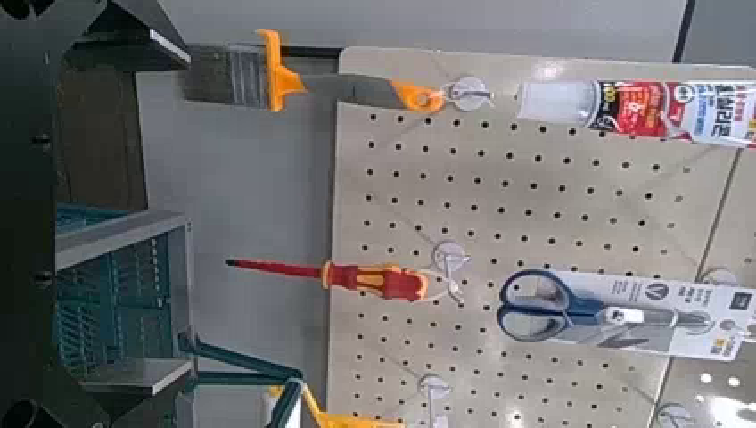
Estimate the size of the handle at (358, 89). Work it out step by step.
Physical span ≈ 12.8 cm
Endpoints: (301, 81), (442, 101)
Span in the image = sqrt((442 - 301)^2 + (101 - 81)^2) = 142 px
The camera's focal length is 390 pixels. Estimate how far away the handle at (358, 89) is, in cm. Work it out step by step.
Distance from the camera = focal length * physical span / span in the image = 390 * 12.8 / 142 = 35.2 cm
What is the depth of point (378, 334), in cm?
46.9
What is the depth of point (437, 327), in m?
0.456
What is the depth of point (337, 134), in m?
0.414
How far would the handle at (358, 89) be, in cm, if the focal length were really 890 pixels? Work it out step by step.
Distance from the camera = focal length * physical span / span in the image = 890 * 12.8 / 142 = 80.2 cm
